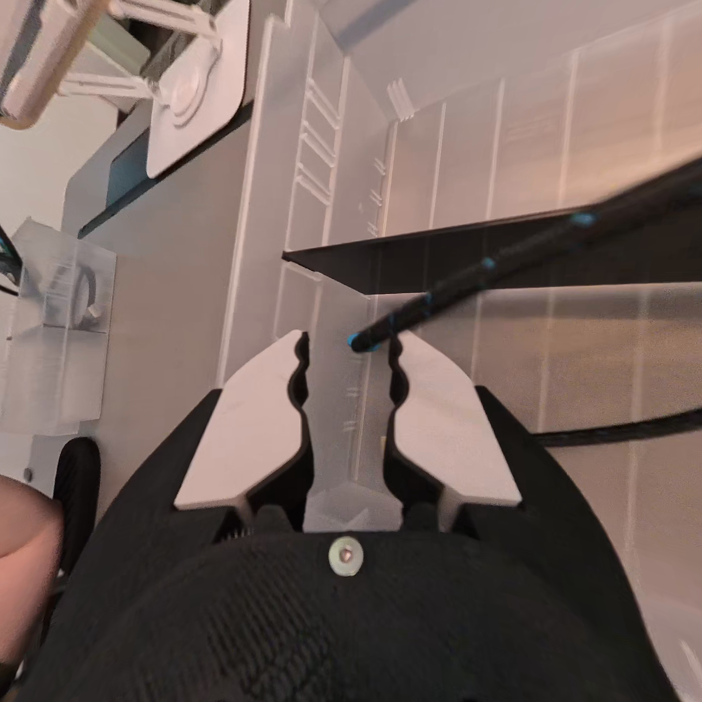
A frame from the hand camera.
[request] What's the distance to point (x=124, y=182) from the camera position (centimeters)? Just the number.
[reply] 50.1
[request] Say how far point (x=124, y=182) is from the flat black divider at (x=474, y=258). Answer in centimeters. Just the number.
[reply] 62.8
[request] What is the direct line distance between point (x=568, y=176) and the stand at (x=193, y=95) (centimeters)? Just the number.
[reply] 44.9
[request] I want to know how far the stand at (x=193, y=95) is from the camera. Answer in centimeters. Just the number.
[reply] 37.5
